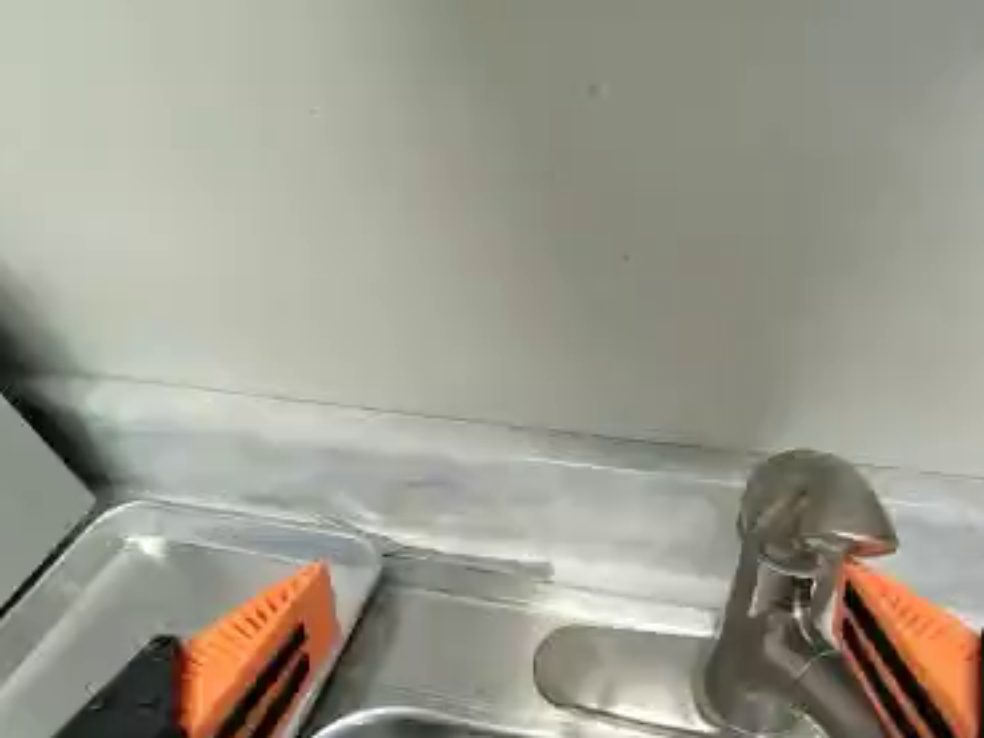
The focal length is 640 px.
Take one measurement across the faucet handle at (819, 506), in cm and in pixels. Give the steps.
Actual size ≈ 5.6 cm
Endpoints: (740, 527), (872, 493)
Apparent size = √((872 − 740)² + (527 − 493)²) = 136 px
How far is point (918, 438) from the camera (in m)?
0.360
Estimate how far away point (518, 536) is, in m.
0.452
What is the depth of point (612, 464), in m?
0.398
